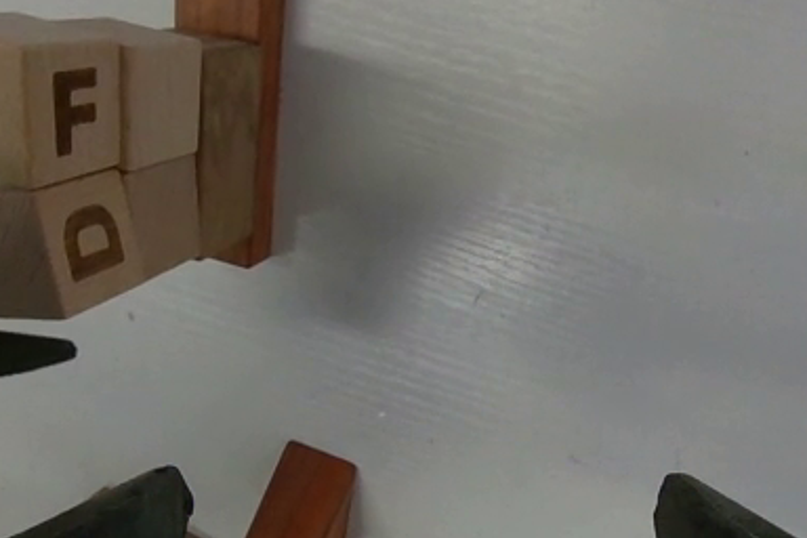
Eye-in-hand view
In a left-right flipped copy of this picture, which side would the tan wooden block located at (17, 91) be on relative to the lighter tan cube located at (162, 59), left or right? Return JSON. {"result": "right"}
Reading the photo right to left like a line of Arabic text, do you come to the lighter tan cube located at (162, 59) after or before the photo's centre? Return JSON. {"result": "after"}
In Hebrew reading order, which of the reddish-brown block located at (297, 536) or the tan wooden block located at (17, 91) would be read first? Return JSON. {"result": "the reddish-brown block"}
First claim: the reddish-brown block located at (297, 536) is not nearer the camera than the tan wooden block located at (17, 91). Second claim: the tan wooden block located at (17, 91) is not nearer the camera than the reddish-brown block located at (297, 536). Which is mistaken, the first claim or the second claim? Return JSON. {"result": "the second claim"}
If the screen darkens row by row starting at the bottom, which of the reddish-brown block located at (297, 536) or the tan wooden block located at (17, 91) goes dark first? Return JSON. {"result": "the reddish-brown block"}
If they were exactly equal in size, which would fill less of the frame: the tan wooden block located at (17, 91) or the reddish-brown block located at (297, 536)? Return JSON. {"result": "the reddish-brown block"}
